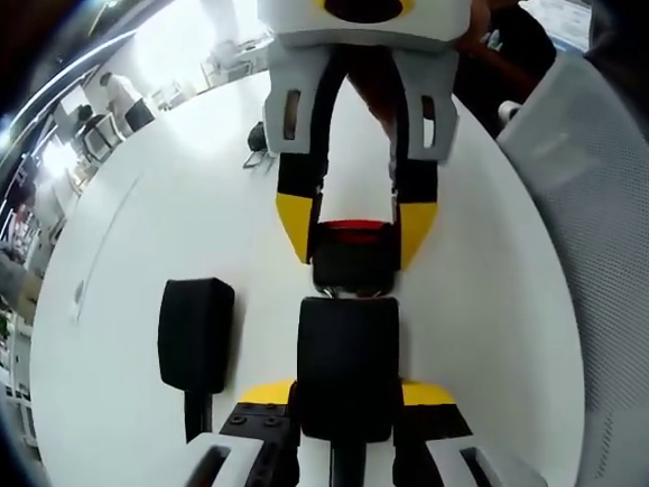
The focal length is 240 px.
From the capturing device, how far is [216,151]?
0.892ft

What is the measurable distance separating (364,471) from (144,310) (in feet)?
0.686

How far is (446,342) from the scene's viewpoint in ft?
0.381

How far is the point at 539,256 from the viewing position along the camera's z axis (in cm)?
13.1

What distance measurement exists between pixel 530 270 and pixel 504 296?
3.7 centimetres

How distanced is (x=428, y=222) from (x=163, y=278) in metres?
0.213

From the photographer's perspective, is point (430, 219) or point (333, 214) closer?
point (430, 219)

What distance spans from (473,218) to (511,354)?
10.6cm

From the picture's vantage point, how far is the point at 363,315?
10.4cm

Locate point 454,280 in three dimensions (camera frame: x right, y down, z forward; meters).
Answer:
(0.084, 0.023, 0.136)

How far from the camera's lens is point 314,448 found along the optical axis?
94 mm

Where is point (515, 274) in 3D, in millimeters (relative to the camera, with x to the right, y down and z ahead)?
(135, 19, 128)

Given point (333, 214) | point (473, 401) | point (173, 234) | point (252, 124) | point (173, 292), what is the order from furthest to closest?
1. point (252, 124)
2. point (173, 234)
3. point (333, 214)
4. point (173, 292)
5. point (473, 401)

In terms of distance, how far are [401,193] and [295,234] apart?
0.066m

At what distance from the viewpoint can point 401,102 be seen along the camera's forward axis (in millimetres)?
100

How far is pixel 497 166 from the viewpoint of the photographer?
7.46 inches

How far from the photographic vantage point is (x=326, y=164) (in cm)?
13.2

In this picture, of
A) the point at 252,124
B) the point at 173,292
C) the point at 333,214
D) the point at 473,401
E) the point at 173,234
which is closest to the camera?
the point at 473,401

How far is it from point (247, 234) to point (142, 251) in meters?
0.136

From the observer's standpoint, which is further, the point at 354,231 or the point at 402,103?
the point at 354,231

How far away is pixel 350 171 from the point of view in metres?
0.203

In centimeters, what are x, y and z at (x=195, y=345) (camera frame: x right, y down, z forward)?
(-7.6, 5.6, 11.3)

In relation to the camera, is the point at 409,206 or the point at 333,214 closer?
the point at 409,206
